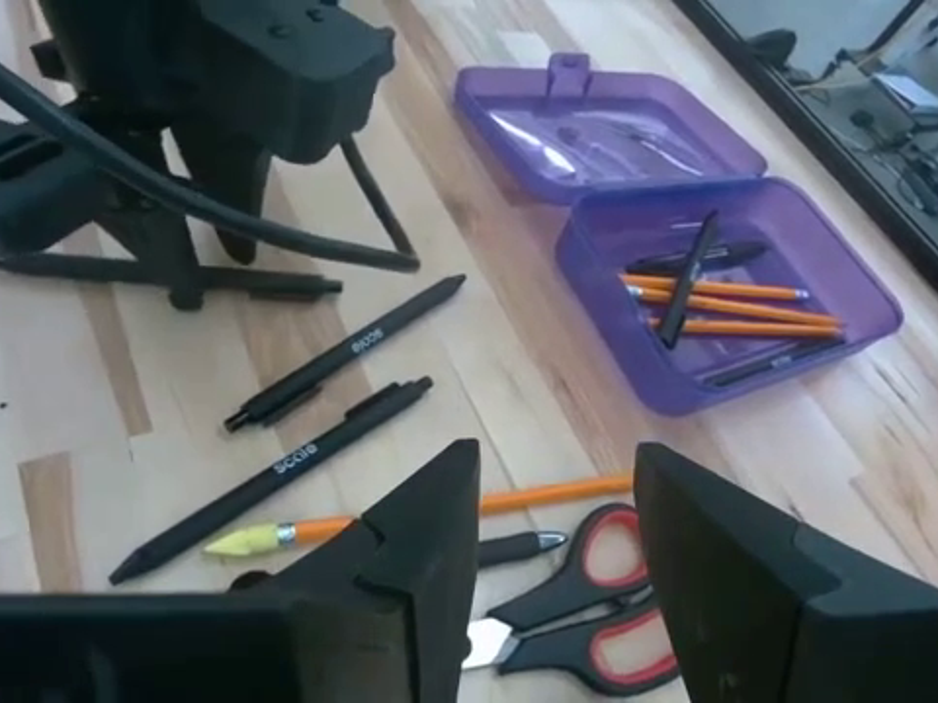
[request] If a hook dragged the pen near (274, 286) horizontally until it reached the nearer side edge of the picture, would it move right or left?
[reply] left
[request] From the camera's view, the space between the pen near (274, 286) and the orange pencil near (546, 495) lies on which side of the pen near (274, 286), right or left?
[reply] right
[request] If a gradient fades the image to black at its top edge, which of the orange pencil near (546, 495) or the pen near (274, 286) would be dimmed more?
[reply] the pen
